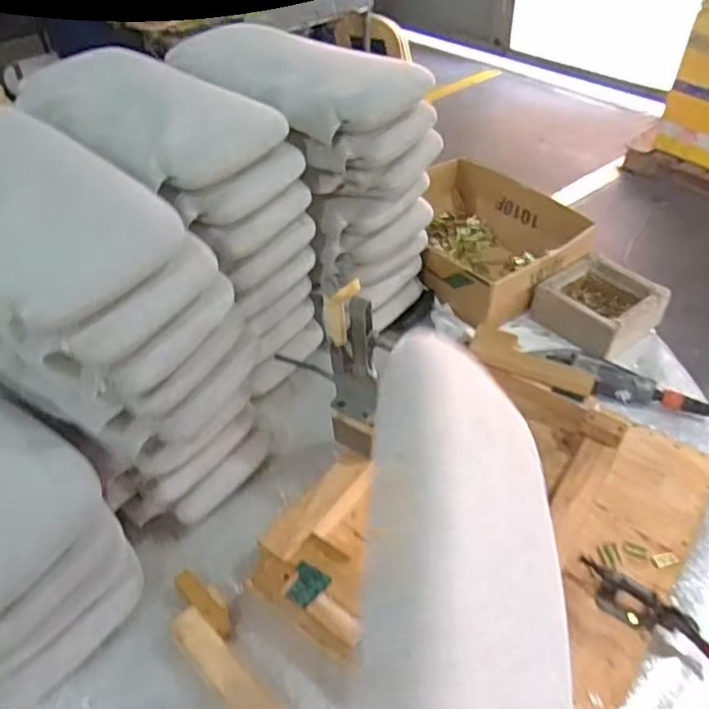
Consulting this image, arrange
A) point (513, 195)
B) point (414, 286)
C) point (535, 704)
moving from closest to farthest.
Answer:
1. point (535, 704)
2. point (414, 286)
3. point (513, 195)

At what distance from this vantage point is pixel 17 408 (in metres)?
0.743

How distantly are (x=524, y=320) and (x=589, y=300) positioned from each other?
5.69 inches

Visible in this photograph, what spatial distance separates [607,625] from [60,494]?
24.85 inches

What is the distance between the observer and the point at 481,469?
1.188 feet

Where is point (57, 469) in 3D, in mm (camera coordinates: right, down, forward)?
(-323, 125, 700)

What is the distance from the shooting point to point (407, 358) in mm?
380

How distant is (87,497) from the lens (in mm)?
705

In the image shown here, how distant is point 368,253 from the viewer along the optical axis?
3.295ft

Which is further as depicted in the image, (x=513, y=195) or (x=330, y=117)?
(x=513, y=195)

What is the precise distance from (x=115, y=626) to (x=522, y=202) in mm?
1084

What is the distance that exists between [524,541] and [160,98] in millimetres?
768

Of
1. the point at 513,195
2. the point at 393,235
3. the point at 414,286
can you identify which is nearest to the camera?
the point at 393,235

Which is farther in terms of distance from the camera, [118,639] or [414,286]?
[414,286]

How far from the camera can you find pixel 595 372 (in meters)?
1.030

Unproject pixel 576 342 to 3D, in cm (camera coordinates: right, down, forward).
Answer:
(38.6, -2.1, 111.8)

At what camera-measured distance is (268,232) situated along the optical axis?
0.870 m

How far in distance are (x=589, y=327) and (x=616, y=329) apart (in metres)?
0.044

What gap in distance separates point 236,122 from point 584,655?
774 millimetres

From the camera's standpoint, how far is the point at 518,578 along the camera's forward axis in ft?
1.194

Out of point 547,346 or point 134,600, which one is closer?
point 134,600

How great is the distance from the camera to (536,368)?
965mm

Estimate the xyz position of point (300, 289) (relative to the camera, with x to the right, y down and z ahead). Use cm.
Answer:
(-8.7, -10.3, 102.2)
